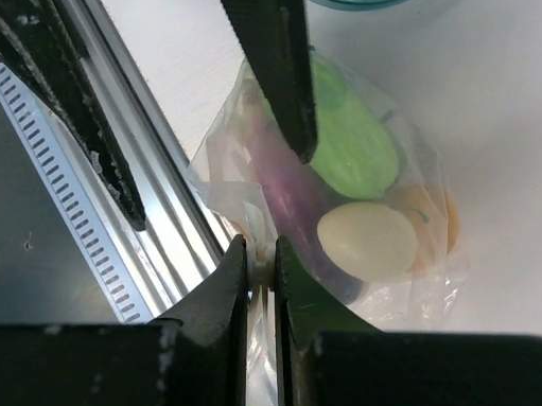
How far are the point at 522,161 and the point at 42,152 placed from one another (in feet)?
1.53

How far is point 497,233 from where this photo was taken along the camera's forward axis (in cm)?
34.3

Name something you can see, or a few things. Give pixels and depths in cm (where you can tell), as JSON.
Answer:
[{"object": "zipper", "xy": [261, 252]}, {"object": "white ball", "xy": [367, 241], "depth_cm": 29.5}]

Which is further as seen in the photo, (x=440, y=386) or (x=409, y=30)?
(x=409, y=30)

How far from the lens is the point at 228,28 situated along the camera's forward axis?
391 millimetres

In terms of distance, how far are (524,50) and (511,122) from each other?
5.6cm

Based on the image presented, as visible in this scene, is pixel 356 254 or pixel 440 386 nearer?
pixel 440 386

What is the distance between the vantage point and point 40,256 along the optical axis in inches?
18.12

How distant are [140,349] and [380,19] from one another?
375 millimetres

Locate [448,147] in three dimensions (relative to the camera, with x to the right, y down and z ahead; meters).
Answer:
(0.148, -0.046, 0.349)

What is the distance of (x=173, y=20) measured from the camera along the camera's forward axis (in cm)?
40.3

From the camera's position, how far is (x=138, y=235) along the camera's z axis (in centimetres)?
42.8

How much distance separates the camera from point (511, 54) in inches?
13.11

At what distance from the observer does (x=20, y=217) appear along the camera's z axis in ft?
1.52

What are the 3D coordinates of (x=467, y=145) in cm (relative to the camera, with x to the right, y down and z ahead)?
(16.2, -4.7, 34.5)

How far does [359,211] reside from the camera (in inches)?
12.00

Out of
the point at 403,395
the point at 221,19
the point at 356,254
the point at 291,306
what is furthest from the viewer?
the point at 221,19

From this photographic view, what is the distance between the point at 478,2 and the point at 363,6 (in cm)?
12.1
